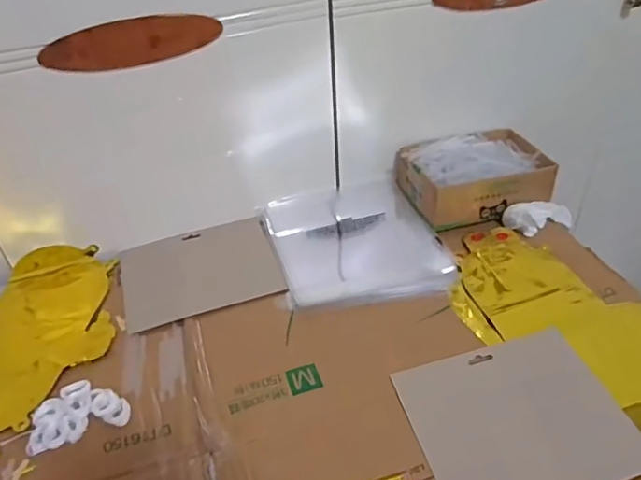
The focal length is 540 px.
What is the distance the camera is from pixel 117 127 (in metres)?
0.663

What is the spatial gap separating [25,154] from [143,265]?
0.641ft

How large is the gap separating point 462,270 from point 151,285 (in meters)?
0.397

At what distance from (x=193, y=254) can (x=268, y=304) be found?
14.9cm

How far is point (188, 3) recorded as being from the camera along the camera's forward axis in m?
0.684

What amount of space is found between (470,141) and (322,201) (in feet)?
0.752

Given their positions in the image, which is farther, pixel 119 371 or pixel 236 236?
pixel 236 236

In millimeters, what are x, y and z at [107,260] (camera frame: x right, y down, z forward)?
(-295, 28, 747)

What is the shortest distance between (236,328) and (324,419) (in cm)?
15.7

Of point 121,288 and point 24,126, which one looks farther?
point 121,288

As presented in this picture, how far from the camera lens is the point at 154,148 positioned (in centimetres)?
69.6

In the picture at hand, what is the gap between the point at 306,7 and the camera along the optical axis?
654 millimetres

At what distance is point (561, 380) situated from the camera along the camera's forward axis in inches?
21.26

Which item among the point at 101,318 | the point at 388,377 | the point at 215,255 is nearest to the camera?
the point at 388,377

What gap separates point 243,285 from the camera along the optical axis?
0.686m

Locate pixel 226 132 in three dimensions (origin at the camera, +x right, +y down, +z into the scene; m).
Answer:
(-0.126, -0.145, 0.722)

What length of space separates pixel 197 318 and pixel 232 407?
13.4 centimetres

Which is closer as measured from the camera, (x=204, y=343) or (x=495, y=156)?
(x=204, y=343)

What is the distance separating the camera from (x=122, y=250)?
2.456 ft

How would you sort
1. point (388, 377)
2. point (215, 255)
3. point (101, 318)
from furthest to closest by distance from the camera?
point (215, 255), point (101, 318), point (388, 377)

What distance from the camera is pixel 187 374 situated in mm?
577

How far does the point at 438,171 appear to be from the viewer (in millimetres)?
745

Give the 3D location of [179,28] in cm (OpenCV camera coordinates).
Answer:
(-15.7, -23.6, 60.0)
